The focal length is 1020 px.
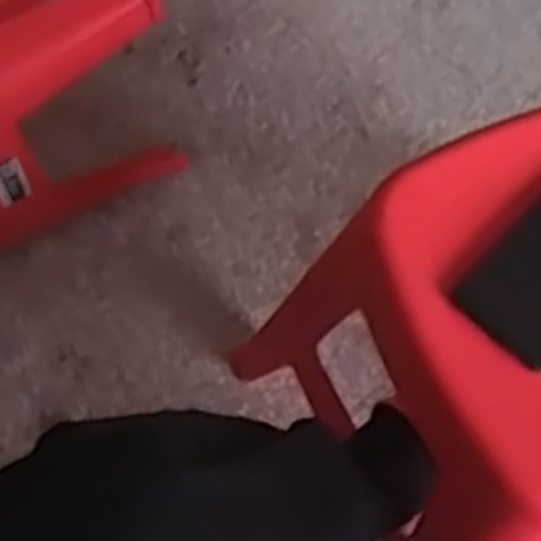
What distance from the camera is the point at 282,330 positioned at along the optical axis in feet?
3.32

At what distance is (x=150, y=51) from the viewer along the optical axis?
1.33 metres

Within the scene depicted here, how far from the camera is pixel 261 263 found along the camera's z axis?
4.029 ft

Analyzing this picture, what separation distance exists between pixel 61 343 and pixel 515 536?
2.143 ft

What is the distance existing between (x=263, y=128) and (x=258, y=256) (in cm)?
17.2

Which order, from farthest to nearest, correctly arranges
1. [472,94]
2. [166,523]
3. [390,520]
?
[472,94], [390,520], [166,523]

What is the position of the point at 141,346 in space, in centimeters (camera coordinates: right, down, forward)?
(-15.4, 9.1, 120.4)

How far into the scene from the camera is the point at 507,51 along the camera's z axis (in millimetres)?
1342

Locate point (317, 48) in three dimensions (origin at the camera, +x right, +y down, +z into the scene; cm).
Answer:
(5.9, -29.0, 134.3)

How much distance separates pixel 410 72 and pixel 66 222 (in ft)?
1.61

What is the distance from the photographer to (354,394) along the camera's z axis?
118.9 centimetres

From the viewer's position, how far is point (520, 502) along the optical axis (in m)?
0.68

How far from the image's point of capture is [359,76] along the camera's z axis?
132.7 cm

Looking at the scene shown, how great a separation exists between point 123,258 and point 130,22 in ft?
1.15

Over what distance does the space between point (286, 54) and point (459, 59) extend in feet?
0.73

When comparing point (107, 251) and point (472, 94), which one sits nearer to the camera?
point (107, 251)

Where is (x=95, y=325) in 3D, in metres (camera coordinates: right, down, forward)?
(-0.209, 0.066, 1.201)

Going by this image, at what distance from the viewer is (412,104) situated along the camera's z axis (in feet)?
4.29

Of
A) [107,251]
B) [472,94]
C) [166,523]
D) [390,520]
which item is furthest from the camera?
[472,94]

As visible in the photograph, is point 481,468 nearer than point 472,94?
Yes

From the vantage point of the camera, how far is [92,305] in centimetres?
120.2

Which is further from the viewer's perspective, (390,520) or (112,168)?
(112,168)

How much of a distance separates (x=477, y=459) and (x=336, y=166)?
612 mm
